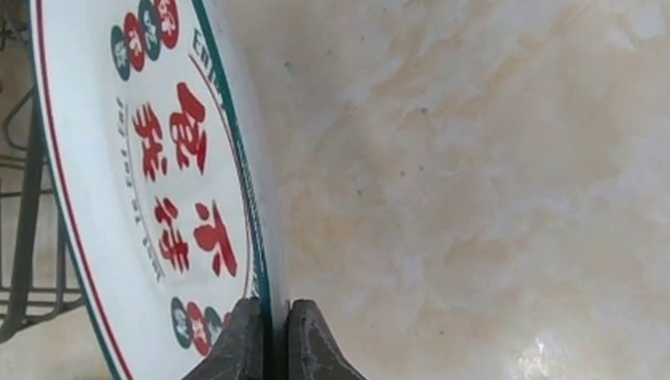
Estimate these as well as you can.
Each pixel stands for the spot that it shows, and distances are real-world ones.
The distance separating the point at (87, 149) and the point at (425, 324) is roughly 18.0 cm.
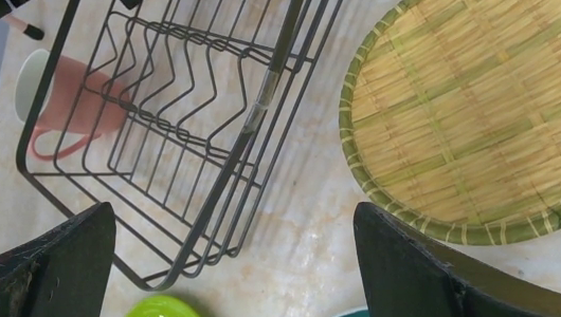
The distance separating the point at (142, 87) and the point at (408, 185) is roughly 33.4 cm.
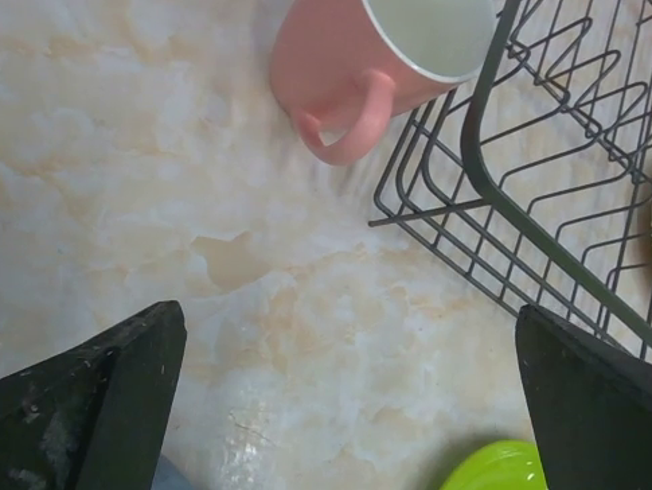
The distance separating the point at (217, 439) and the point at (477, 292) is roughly 19.3 cm.
